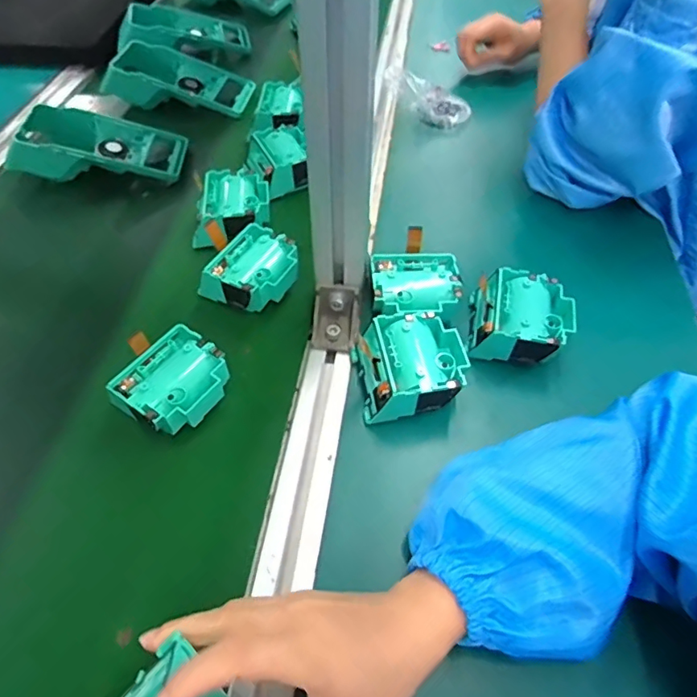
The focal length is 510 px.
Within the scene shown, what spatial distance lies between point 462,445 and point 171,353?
0.233m

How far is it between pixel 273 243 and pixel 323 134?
6.28 inches

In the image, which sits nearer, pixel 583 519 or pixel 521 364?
pixel 583 519

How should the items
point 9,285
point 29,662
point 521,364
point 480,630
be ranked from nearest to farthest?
1. point 480,630
2. point 29,662
3. point 521,364
4. point 9,285

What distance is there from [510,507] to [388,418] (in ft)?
0.399

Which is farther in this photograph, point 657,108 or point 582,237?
point 582,237

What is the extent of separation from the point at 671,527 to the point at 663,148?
0.330 metres

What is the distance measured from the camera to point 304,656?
234mm

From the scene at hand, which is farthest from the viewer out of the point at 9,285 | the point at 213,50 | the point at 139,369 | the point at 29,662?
the point at 213,50

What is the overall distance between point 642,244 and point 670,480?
33.0 cm

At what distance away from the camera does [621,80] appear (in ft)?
1.360

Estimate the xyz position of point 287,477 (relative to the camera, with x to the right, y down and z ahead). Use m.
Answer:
(-0.044, 0.094, 0.370)

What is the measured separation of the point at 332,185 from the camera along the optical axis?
0.353m

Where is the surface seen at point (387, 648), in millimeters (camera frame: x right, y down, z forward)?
(19, 145, 247)

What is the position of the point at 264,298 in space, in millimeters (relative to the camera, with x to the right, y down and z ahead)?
(-73, -44, 446)

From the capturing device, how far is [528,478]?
12.21 inches

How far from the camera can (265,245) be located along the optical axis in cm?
46.7

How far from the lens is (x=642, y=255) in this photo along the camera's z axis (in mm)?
516

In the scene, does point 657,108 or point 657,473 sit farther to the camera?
point 657,108

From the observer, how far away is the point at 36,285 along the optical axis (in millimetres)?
527

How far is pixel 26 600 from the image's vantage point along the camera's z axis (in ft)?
1.053

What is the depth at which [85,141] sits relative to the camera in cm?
58.9

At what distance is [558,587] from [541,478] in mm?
63
